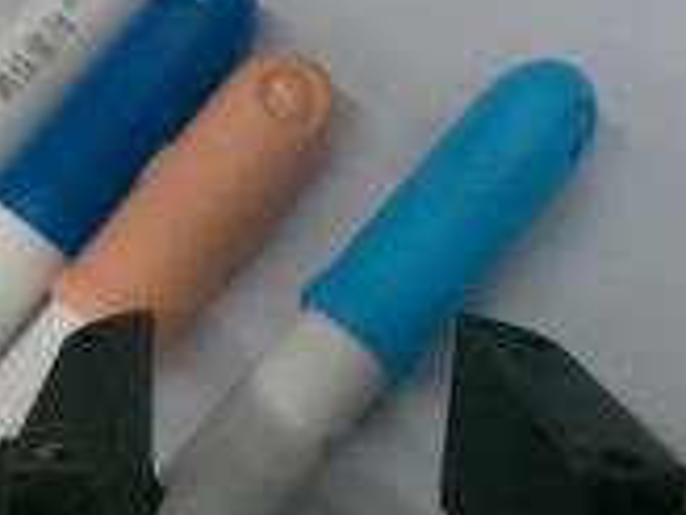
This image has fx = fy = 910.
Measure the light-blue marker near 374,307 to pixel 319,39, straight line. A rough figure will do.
5 centimeters
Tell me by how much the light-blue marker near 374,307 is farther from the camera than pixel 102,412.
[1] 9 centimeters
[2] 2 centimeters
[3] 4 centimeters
3
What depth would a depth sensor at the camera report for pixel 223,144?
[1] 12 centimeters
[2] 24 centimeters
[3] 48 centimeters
1
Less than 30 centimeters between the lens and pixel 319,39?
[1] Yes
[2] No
1
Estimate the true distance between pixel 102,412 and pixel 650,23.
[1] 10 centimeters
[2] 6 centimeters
1
